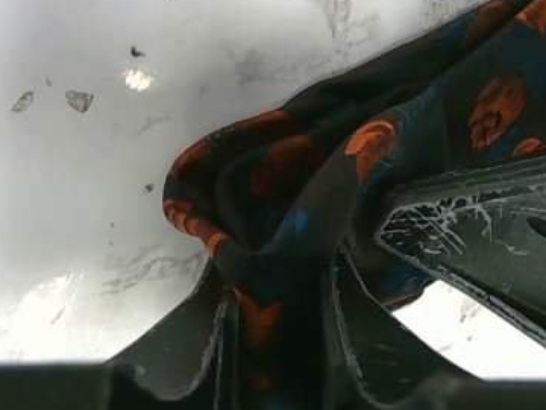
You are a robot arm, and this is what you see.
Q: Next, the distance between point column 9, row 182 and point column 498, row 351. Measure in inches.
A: 7.9 in
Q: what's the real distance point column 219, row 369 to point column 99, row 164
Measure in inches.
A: 3.1 in
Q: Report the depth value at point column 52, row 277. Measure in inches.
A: 5.7 in
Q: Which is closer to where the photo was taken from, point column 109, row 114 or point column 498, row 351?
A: point column 109, row 114
